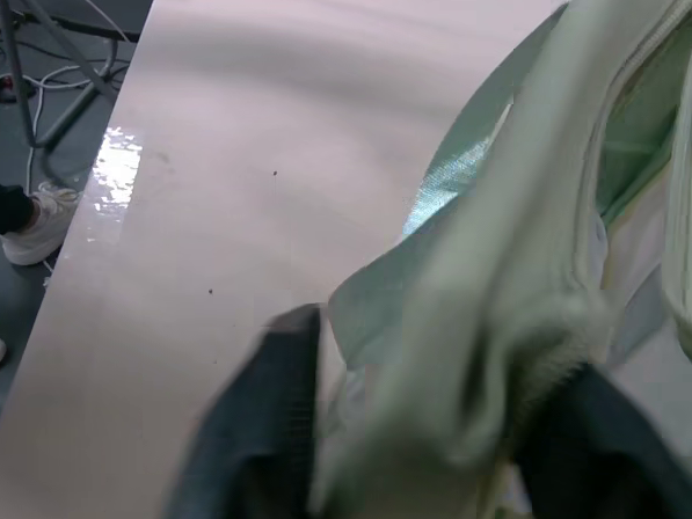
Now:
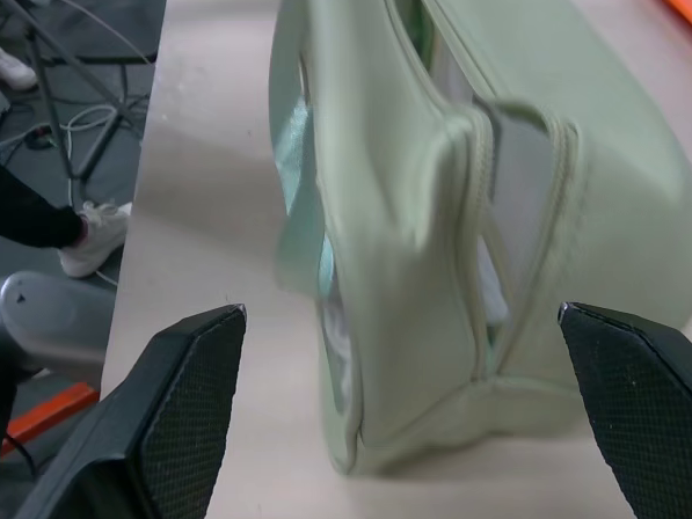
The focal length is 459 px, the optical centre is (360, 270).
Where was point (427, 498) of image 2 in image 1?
out of view
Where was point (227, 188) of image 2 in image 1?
[157, 394]
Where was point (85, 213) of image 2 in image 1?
[39, 196]
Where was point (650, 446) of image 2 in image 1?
on the gripper
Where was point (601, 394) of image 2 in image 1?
on the gripper
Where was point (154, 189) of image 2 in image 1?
[45, 379]
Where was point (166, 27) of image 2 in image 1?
[131, 71]
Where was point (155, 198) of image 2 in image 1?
[43, 399]
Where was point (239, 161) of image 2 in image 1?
[184, 342]
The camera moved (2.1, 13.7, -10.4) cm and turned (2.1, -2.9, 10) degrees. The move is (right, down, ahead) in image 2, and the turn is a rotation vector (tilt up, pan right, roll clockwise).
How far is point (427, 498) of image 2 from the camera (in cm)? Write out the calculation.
In image 1: out of view, so can't triangulate
Depth by eye ≈ 20.4 cm
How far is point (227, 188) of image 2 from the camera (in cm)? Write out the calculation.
In image 1: (157, 394)
Lens distortion: small
Without the rotation = (157, 394) rotated by (-2.1, 2.9, -10) degrees = (208, 441)
Shift in y = 441 − 188 = 253 px
Pixels from centre = 441 − 270 = 171 px
Depth = (focal length × move down − pixels from centre × move ahead) ÷ shift = (459 × 13.7 − 171 × (-10.4)) ÷ 253 = (6288.3 − (-1778.4)) ÷ 253 = 8066.7 ÷ 253 = 31.9 cm
